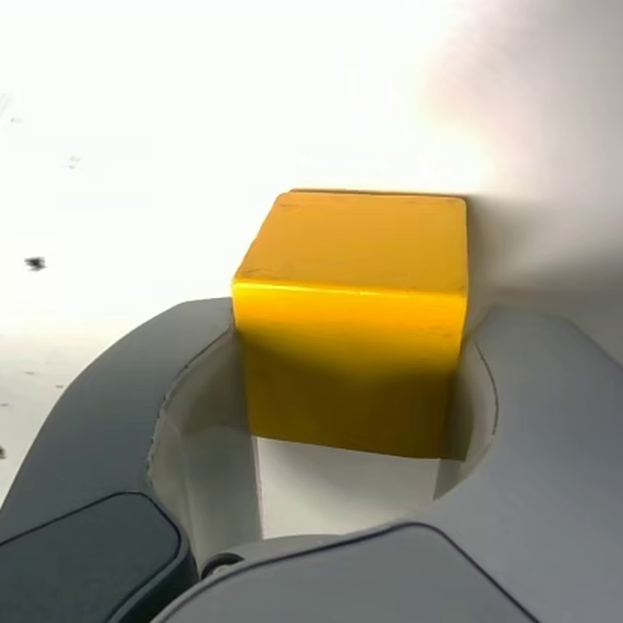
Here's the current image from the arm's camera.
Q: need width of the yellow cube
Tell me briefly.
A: Approximately 3.9cm.
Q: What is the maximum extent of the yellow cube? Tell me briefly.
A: Best guess, 5.4cm.
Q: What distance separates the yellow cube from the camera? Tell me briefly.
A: 9.8cm.
